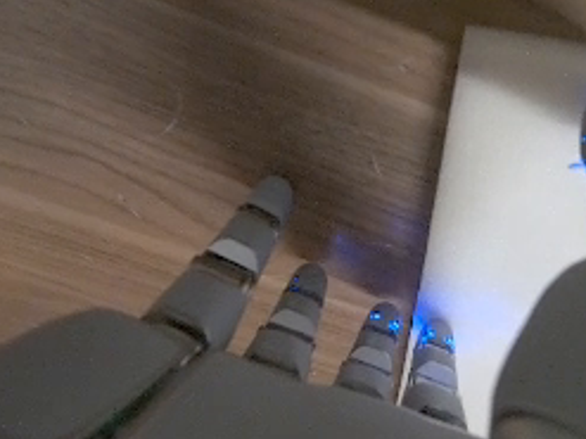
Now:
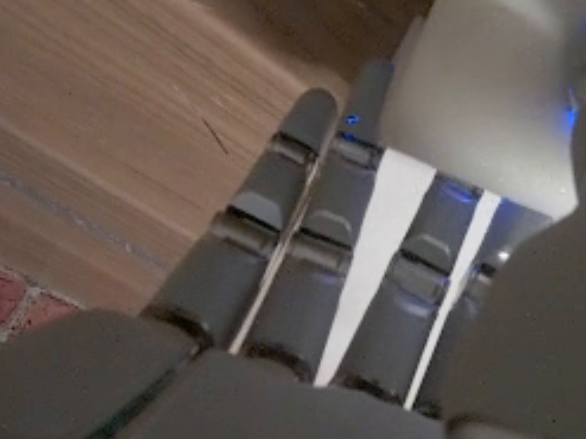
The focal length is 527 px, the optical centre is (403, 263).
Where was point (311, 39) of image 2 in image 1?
[357, 274]
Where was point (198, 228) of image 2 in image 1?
hidden
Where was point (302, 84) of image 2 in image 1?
[357, 305]
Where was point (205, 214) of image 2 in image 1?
hidden
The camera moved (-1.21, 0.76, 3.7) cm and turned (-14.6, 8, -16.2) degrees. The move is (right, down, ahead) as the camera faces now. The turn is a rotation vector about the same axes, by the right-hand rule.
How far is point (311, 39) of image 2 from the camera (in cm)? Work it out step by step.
In image 1: (357, 274)
Lens distortion: small, but non-square pixels can throw off triangulation
Depth by eye ~ 17.2 cm
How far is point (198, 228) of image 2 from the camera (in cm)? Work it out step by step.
In image 1: hidden, so can't triangulate
Depth by eye ~ 32.2 cm
